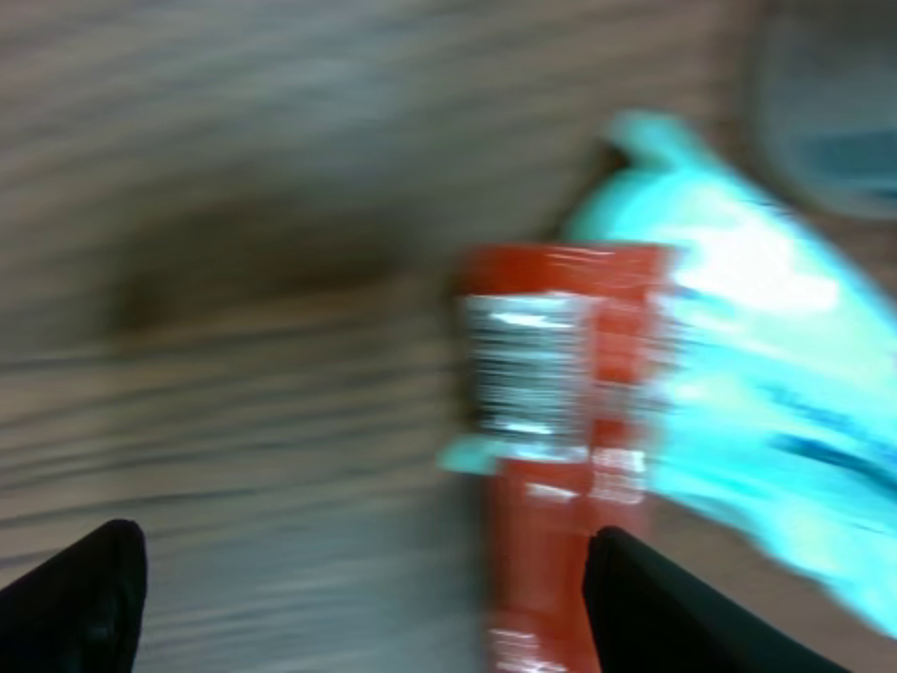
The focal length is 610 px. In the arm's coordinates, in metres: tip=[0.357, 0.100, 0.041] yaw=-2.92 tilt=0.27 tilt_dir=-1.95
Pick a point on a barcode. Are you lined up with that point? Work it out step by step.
Barcode: pixel (527, 328)
Going straight down, the gripper lands at: (338, 442)
Offset right in the picture ≈ 0.032 m
Offset up in the picture ≈ 0.033 m
Picture right, in the arm's axes = (cos(yaw), sin(yaw)) = (cos(-2.92), sin(-2.92)) = (-0.976, -0.220)
Picture up, in the arm's axes = (-sin(yaw), cos(yaw)) = (0.220, -0.976)
Move = offset right * picture right + offset up * picture up = 0.032 * (-0.976, -0.220) + 0.033 * (0.220, -0.976) = (-0.024, -0.039) m
Target = tip + move = (0.357, 0.100) + (-0.024, -0.039) = (0.333, 0.061) m
Distance to move = sqrt((-0.024)^2 + (-0.039)^2) = 0.046 m
Lined up (within 0.02 m)? 0.046 >= 0.02, so no
